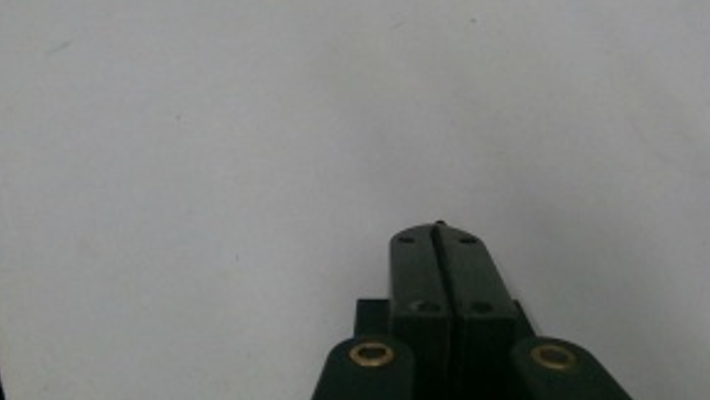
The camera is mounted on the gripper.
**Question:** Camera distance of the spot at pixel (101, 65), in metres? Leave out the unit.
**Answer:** 0.142

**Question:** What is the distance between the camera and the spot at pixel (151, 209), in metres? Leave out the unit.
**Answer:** 0.123

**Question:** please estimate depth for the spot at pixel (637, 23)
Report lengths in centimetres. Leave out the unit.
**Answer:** 13.5

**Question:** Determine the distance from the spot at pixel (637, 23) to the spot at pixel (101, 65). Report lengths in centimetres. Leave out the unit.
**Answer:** 13.8

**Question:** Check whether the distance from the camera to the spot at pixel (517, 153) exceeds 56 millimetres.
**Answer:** Yes.

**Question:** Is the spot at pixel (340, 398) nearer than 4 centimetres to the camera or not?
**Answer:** No.

